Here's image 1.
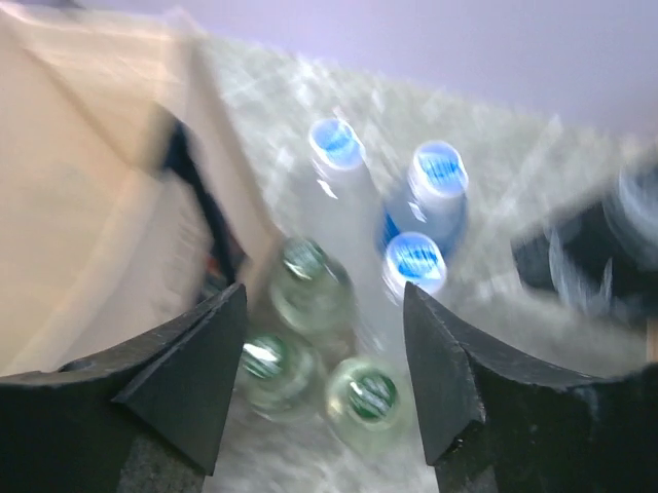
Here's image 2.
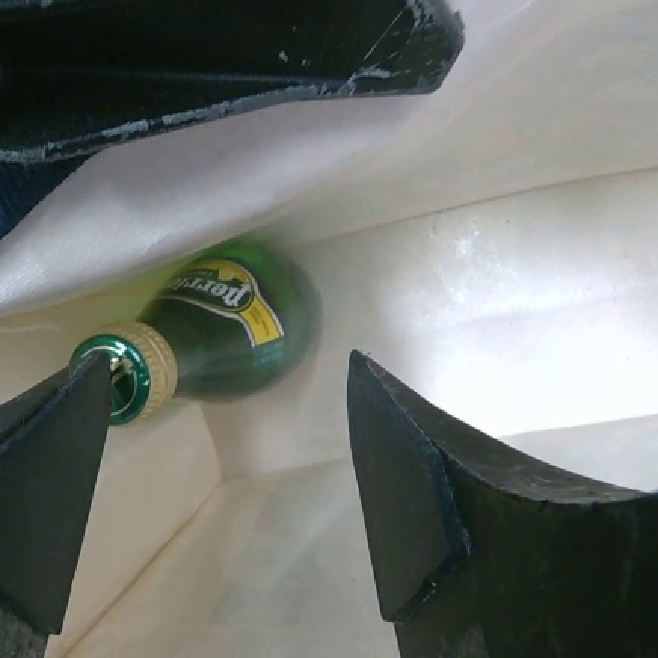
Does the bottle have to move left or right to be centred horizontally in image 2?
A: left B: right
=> B
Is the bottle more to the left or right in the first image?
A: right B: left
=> A
